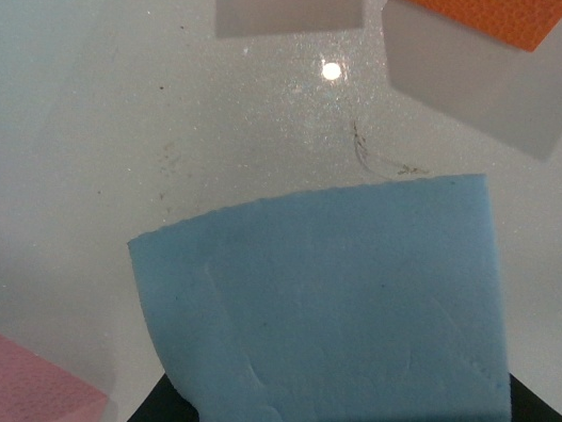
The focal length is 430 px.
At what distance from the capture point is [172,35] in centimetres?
17.1

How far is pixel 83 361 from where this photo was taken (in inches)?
6.18

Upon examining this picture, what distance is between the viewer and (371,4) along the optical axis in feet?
0.524

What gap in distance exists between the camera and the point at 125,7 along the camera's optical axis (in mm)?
176

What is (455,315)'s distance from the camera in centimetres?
6.4

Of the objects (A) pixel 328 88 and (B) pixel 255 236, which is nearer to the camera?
(B) pixel 255 236

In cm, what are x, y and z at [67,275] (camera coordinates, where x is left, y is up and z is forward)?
(8.4, -2.5, 16.4)

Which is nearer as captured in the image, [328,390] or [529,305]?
[328,390]

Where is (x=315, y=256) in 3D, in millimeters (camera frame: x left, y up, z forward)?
(-5, -7, 65)

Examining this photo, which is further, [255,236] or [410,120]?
[410,120]

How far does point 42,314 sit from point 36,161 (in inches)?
2.48

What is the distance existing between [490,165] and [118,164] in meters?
0.138

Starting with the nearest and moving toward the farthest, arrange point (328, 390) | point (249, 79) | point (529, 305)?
point (328, 390)
point (529, 305)
point (249, 79)

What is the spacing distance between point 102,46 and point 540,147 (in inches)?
6.78

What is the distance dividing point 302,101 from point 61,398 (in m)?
0.133

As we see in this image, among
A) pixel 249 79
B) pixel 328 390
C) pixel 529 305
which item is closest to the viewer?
pixel 328 390

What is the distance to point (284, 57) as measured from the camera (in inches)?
6.40

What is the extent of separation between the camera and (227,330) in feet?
0.213

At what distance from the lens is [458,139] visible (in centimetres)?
14.9

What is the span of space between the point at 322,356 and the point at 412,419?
0.016m

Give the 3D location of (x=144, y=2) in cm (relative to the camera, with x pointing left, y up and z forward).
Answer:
(5.7, 8.7, 17.5)

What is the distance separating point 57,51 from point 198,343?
16.7 centimetres

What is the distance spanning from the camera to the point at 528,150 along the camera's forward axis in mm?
145
